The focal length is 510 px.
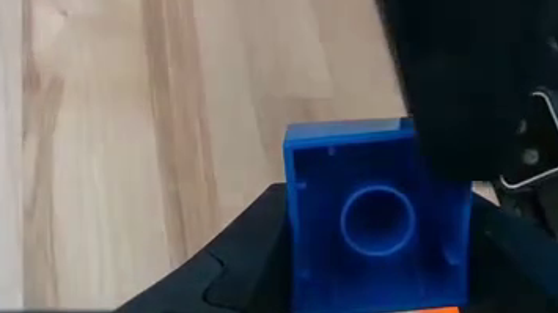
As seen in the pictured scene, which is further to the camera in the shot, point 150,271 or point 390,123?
point 150,271

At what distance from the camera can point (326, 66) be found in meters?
0.268

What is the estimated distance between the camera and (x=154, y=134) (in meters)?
0.213

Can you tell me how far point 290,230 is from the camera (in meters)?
0.088

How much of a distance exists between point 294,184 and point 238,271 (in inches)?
0.77

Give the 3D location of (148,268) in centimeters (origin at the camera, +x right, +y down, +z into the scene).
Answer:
(-4.7, 4.0, 19.1)

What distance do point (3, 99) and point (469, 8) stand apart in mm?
181

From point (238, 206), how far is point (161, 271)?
4.0 cm

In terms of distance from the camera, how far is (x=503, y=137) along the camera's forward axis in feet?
0.235

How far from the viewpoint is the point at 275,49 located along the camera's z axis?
0.258 metres

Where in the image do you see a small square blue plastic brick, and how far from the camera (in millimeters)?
[378, 219], 89 millimeters

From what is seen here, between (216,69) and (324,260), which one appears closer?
(324,260)

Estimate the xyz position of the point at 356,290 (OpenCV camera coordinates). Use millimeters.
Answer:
(14, 23, 90)

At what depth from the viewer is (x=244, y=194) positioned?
0.715ft

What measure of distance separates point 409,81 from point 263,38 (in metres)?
0.195

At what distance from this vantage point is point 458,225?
87 mm

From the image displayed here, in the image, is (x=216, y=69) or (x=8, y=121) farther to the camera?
(x=216, y=69)

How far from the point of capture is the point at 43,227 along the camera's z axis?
0.183m
